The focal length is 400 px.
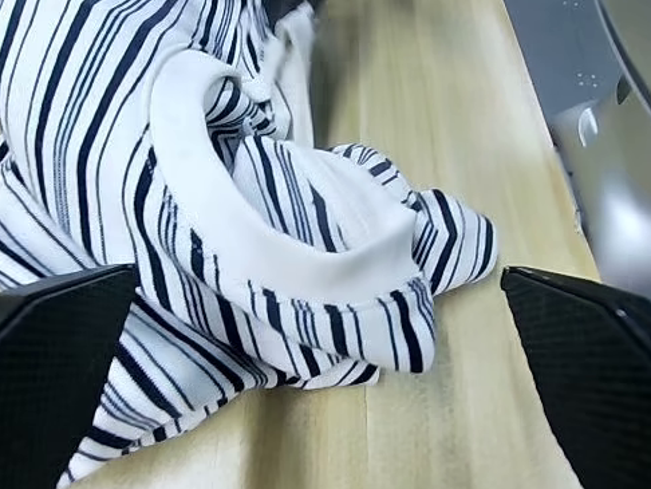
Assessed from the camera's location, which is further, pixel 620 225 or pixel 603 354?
pixel 620 225

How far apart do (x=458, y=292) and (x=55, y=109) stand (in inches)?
6.19

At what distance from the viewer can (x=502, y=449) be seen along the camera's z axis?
134mm

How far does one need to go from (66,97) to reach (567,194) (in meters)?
0.214

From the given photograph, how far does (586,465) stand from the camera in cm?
6.7

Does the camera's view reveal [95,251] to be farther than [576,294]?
Yes

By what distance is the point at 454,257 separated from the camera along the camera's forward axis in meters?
0.160

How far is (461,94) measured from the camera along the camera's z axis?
23.7cm

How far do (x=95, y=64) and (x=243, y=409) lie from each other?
4.84 inches

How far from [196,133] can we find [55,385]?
8.1 centimetres

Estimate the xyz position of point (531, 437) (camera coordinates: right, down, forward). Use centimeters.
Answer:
(7.1, 6.6, 13.7)

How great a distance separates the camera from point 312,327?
0.115m

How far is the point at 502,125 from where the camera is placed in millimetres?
225

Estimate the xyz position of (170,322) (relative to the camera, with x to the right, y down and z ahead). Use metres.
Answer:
(-0.048, 0.024, 0.126)

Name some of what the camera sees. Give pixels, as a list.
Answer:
- T-shirt (169, 166)

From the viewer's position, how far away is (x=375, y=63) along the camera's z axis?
0.813 feet

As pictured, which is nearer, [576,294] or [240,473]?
[576,294]

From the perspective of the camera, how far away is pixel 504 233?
0.184 metres
